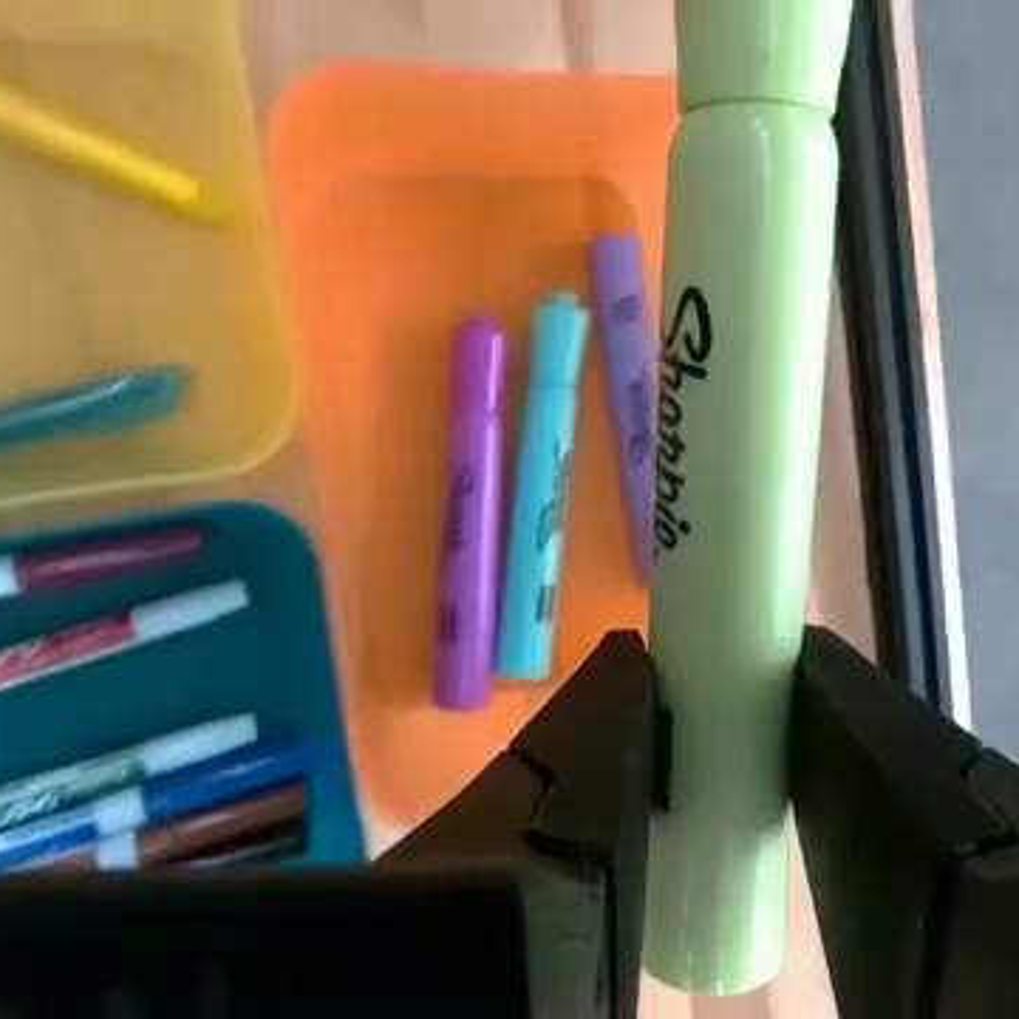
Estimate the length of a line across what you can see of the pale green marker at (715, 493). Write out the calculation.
Real size ~ 1.6 cm
Opposite edges: (659, 491), (814, 498)
Size in pixels = sqrt((814 - 659)**2 + (498 - 491)**2) = 155 px
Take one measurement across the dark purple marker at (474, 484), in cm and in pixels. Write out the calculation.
Real size ~ 12.0 cm
Opposite edges: (461, 710), (485, 317)
Size in pixels = sqrt((485 - 461)**2 + (710 - 317)**2) = 394 px
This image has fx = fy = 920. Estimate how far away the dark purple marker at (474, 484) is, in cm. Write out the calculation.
Distance from the camera = focal length * real size / size in pixels = 920 * 12.0 / 394 = 28.0 cm
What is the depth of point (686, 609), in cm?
9.8
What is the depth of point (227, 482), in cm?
26.9
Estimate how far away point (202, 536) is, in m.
0.266
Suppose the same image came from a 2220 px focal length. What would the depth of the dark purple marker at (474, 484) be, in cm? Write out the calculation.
Distance from the camera = focal length * real size / size in pixels = 2220 * 12.0 / 394 = 67.6 cm
